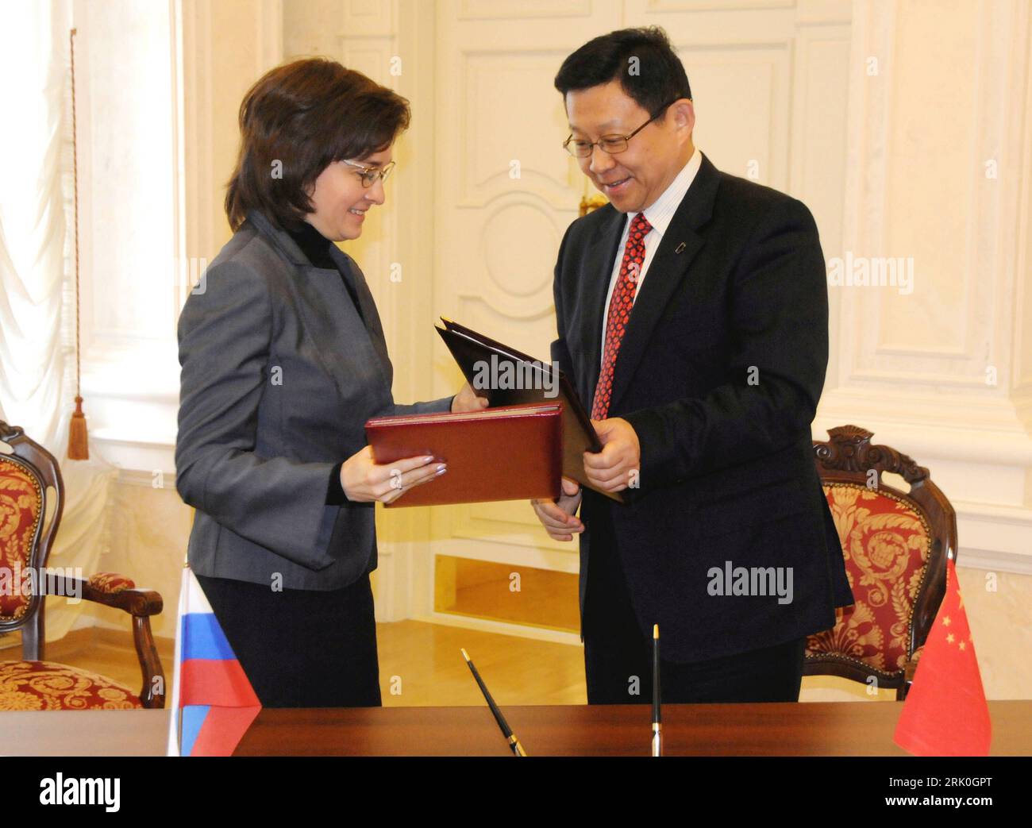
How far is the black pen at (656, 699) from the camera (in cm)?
147.9
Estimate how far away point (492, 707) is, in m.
1.560
